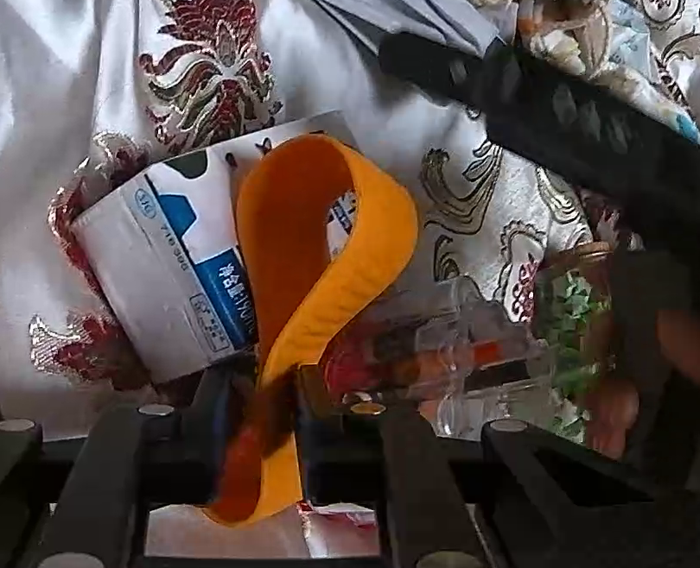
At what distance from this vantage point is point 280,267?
0.546 feet

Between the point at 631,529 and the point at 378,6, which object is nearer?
the point at 631,529

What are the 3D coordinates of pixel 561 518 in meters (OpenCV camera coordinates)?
(0.026, 0.029, 0.072)

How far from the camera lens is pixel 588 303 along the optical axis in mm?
355

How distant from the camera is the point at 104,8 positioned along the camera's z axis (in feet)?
0.516

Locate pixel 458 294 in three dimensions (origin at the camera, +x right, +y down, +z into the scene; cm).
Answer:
(3.7, 0.4, 21.7)

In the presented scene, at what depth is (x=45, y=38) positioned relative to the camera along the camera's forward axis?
5.42 inches

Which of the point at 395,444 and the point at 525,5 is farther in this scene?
the point at 525,5

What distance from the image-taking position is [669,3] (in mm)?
585

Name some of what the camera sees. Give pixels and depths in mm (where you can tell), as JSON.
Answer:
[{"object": "floppy orange silicone band", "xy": [315, 272]}, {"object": "milk carton", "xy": [167, 272], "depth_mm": 159}]

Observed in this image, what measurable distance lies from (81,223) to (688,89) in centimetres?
66.3

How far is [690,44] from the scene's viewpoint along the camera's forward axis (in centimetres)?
59.7

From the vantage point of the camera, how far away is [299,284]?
0.545 ft

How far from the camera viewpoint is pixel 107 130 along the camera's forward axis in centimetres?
16.9

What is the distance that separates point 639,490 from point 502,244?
0.273 metres

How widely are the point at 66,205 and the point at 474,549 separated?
137mm

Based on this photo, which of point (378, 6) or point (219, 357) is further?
point (378, 6)
